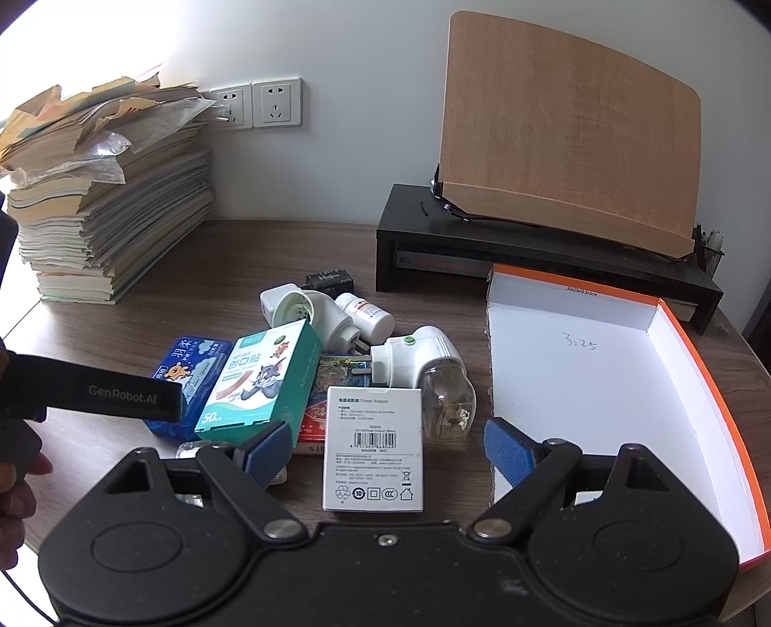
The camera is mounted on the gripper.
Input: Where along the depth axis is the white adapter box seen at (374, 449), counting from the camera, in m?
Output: I'd estimate 0.202 meters.
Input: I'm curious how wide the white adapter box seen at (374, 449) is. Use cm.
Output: Approximately 5.7 centimeters.
